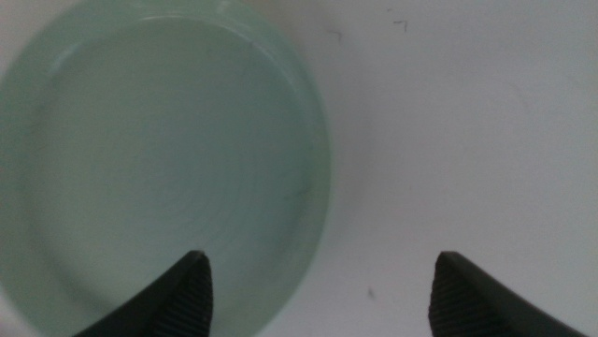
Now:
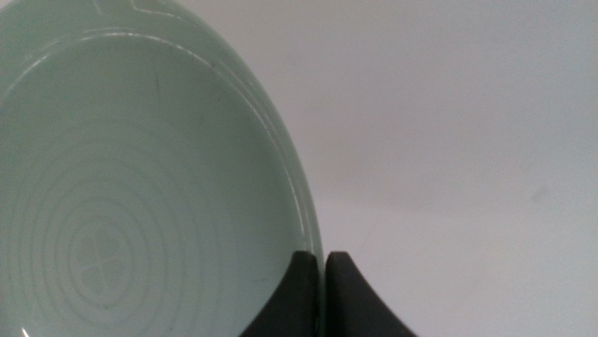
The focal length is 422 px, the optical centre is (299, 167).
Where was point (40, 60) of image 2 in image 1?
out of view
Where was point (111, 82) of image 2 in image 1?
out of view
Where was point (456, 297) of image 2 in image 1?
out of view
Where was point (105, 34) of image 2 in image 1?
out of view
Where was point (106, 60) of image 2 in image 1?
out of view
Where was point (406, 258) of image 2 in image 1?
out of view
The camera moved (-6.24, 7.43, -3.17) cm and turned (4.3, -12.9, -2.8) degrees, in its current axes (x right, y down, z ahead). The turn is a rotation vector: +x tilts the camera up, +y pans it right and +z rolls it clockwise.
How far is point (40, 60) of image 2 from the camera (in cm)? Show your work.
In image 1: out of view, so can't triangulate
Depth ≈ 15.9 cm
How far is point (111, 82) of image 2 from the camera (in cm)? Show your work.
In image 1: out of view, so can't triangulate
Depth ≈ 15.2 cm
